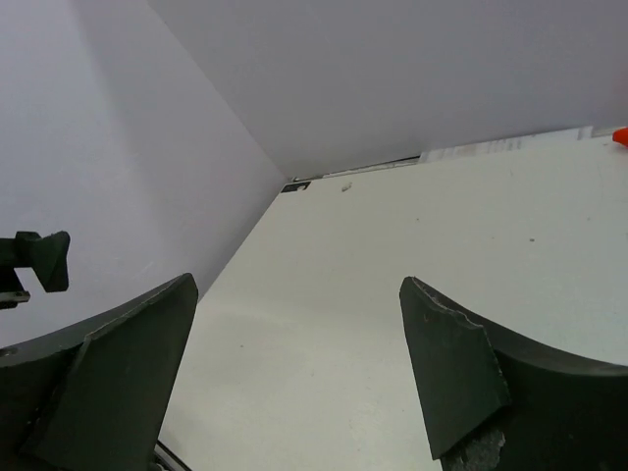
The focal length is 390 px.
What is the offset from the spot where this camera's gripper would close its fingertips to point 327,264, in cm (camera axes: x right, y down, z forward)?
(3.2, 2.9, 61.8)

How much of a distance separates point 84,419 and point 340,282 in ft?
2.100

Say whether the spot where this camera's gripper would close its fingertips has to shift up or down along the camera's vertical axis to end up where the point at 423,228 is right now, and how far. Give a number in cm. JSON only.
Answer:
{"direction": "up", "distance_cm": 4.0}

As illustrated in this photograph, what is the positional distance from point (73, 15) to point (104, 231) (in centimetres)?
45.4

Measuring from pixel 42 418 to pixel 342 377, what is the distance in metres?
0.531

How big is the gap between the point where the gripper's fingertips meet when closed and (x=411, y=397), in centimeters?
39.9

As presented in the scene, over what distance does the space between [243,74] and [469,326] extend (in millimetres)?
974

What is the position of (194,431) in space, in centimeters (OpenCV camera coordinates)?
(-20.5, 32.6, 65.4)

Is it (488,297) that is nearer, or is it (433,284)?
(488,297)

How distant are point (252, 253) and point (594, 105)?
752 mm

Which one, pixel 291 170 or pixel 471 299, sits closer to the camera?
pixel 471 299

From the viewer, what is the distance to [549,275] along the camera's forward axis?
0.489m

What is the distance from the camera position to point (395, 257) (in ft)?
2.203

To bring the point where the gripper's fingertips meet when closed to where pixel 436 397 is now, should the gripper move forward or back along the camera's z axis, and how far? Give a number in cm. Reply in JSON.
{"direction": "back", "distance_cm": 4.1}

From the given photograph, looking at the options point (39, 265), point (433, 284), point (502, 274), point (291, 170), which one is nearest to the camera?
point (39, 265)

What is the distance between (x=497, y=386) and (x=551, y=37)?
691 millimetres

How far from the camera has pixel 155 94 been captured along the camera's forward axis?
0.915 m

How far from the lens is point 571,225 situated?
52.0 cm

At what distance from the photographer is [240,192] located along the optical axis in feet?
3.551

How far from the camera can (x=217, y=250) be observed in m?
1.033

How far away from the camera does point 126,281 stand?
0.878 meters

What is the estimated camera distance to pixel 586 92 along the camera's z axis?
0.614 meters

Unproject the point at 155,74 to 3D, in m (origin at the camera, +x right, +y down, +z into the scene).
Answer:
(-0.380, -0.401, 0.912)

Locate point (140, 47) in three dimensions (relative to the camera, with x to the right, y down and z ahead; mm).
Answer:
(-405, -453, 888)

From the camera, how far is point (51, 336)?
8.4cm

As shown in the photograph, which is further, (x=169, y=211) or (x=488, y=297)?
(x=169, y=211)

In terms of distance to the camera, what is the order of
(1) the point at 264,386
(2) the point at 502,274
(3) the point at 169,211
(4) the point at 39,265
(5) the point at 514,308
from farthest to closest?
1. (3) the point at 169,211
2. (1) the point at 264,386
3. (2) the point at 502,274
4. (5) the point at 514,308
5. (4) the point at 39,265
